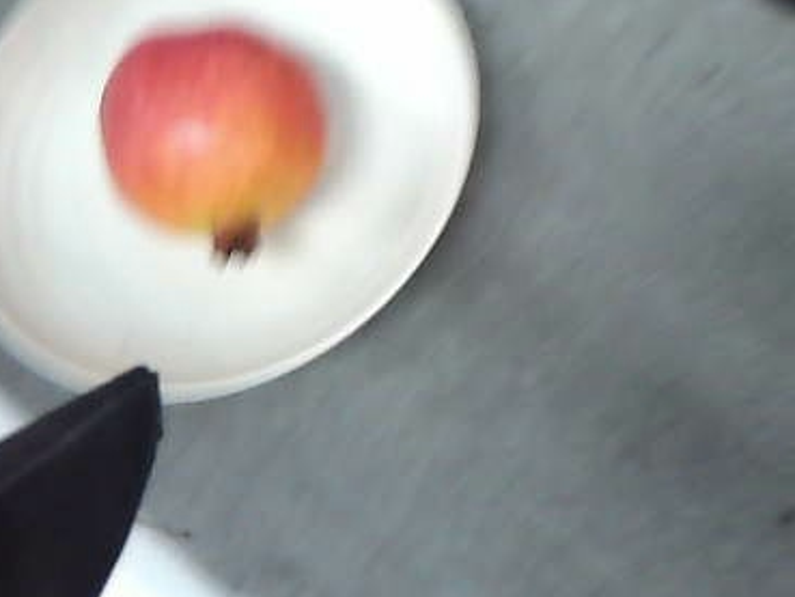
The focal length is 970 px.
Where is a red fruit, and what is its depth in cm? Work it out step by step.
Pixel: (212, 117)
Edges: (110, 77), (313, 181)
Size in the image = sqrt((313 - 110)^2 + (181 - 77)^2) = 228 px
Physical size ≈ 7.6 cm
Depth = focal length * physical size / size in the image = 970 * 7.6 / 228 = 32.3 cm
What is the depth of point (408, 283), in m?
0.368
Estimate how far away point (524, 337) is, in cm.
35.7
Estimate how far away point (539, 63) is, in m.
0.397
